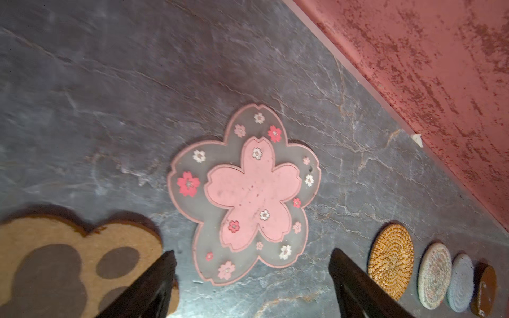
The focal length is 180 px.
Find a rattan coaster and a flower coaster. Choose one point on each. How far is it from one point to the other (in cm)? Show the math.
Rattan coaster: at (391, 256), depth ≈ 26.0 cm
Flower coaster: at (242, 183), depth ≈ 16.6 cm
Offset in the image plane ≈ 23.9 cm
Depth offset = 26.0 − 16.6 = 9.4 cm
Straight-line distance = √(offset in the image plane² + depth offset²) = √(23.9² + 9.4²) = 25.7 cm
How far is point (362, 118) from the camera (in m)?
0.236
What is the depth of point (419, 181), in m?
0.298
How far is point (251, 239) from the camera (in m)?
0.170
